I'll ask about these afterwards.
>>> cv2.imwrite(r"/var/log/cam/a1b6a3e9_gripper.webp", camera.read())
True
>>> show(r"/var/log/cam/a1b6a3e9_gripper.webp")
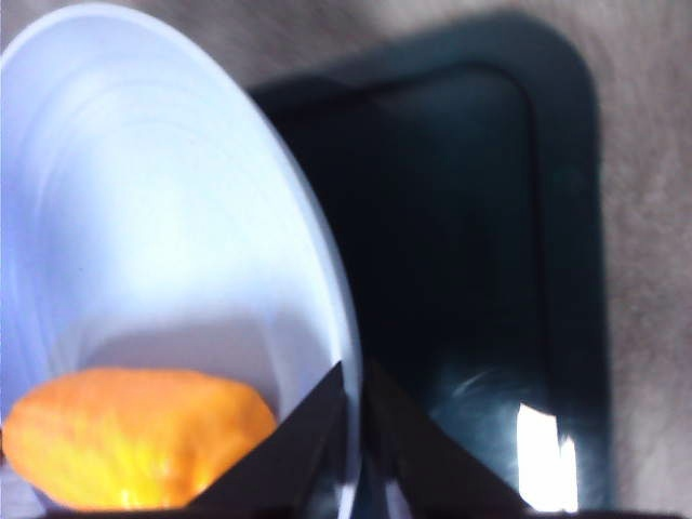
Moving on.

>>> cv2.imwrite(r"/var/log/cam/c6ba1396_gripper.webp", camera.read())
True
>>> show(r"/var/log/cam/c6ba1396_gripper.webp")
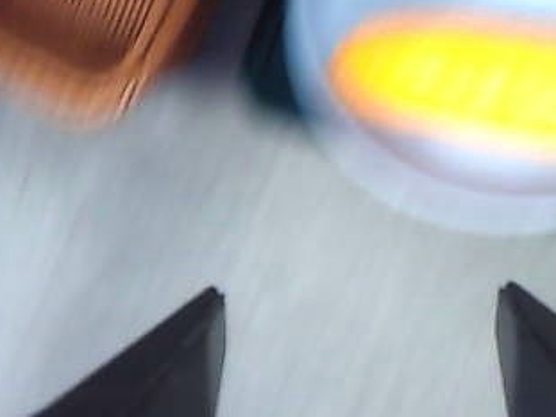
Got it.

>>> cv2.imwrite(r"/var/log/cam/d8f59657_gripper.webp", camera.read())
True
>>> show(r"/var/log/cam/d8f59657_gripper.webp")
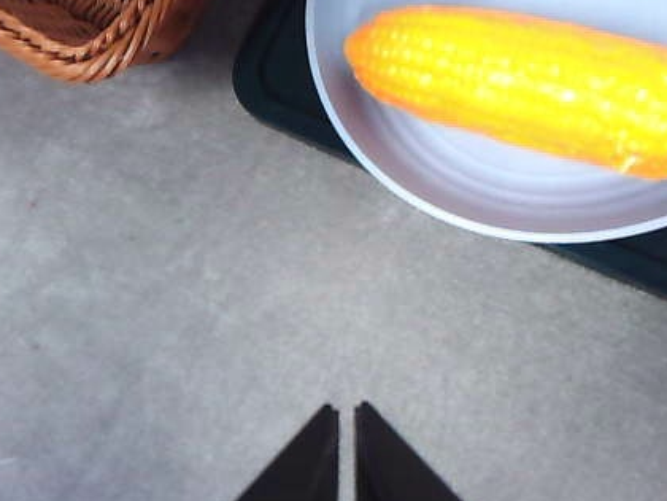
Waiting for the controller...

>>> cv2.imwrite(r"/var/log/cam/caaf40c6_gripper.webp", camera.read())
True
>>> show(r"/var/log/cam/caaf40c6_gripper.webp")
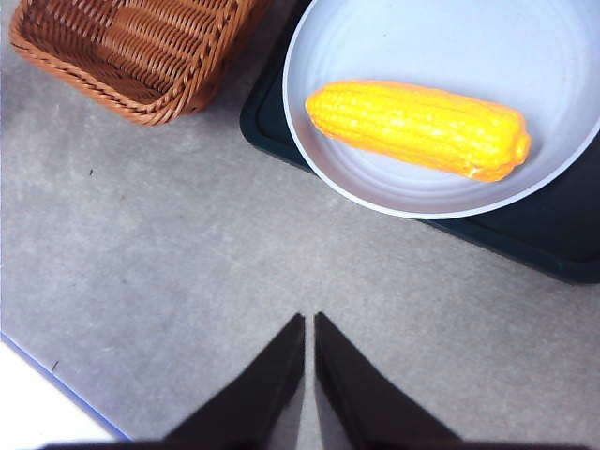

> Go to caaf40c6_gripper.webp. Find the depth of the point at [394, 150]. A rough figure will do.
Depth: 26 cm.
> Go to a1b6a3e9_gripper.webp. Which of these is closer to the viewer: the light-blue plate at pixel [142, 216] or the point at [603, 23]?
Should be the point at [603, 23].
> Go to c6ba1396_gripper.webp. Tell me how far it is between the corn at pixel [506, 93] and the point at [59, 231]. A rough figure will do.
~25 cm
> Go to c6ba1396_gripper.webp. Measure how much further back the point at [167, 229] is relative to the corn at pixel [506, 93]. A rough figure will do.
I'd say 12 cm.
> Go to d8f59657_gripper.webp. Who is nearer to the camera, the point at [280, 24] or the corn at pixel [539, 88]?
The corn at pixel [539, 88] is closer.
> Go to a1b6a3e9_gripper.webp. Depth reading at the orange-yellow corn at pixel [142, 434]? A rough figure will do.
14 cm or so.
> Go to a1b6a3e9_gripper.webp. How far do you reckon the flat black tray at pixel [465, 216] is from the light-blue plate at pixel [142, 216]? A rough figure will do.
Close to 12 cm.
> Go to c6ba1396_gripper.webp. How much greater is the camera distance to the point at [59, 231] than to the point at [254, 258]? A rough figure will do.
The point at [59, 231] is 6 cm farther back.
